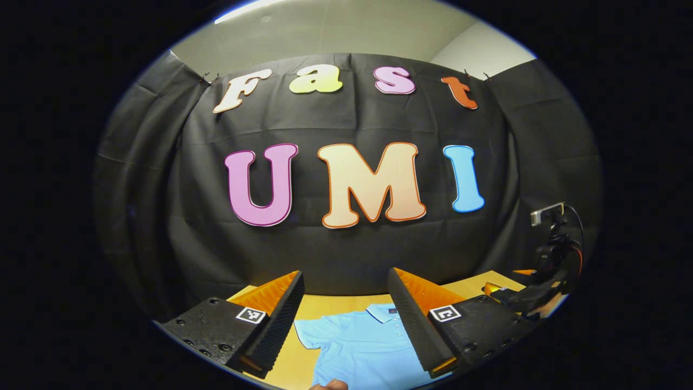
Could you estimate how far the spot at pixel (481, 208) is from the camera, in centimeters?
~50.6 centimeters
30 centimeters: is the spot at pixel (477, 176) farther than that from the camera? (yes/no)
yes
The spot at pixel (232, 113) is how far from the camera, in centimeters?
~58.6 centimeters
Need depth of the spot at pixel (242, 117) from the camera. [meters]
~0.581 meters
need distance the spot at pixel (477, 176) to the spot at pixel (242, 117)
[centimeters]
~100.2 centimeters
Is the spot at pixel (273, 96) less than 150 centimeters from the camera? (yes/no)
yes
